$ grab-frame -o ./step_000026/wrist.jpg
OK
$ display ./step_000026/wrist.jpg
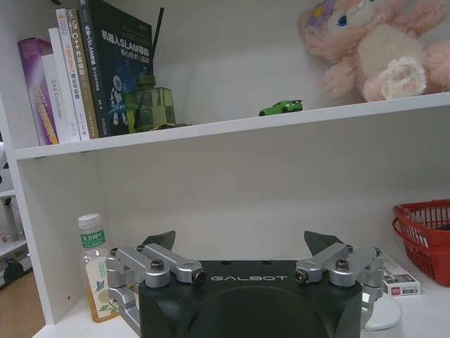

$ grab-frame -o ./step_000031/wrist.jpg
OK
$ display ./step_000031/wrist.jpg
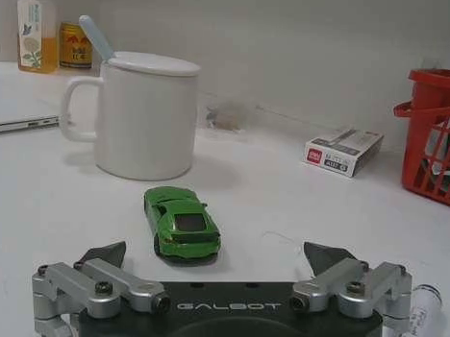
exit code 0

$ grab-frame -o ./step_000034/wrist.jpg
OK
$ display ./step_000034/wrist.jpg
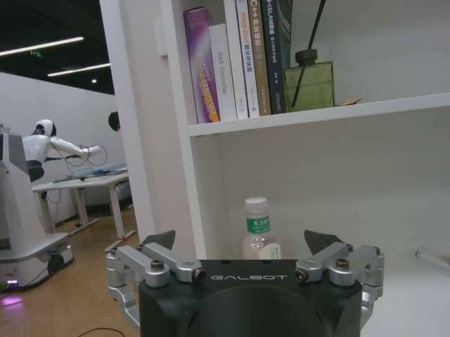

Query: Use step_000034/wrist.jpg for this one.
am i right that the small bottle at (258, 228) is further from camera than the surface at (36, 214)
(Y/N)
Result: N
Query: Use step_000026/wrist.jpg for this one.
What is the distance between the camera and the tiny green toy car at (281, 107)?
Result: Roughly 47.6 cm.
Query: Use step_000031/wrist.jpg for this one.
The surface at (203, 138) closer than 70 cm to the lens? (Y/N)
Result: Y
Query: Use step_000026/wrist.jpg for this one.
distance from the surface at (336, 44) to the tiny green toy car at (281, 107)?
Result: Estimated: 20.2 cm.
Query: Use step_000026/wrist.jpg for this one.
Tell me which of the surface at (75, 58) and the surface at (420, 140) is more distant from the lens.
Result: Probably the surface at (420, 140).
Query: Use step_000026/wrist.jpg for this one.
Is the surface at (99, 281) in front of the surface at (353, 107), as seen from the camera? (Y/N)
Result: N
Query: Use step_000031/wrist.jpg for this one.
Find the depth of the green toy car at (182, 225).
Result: 22.0 cm or so.
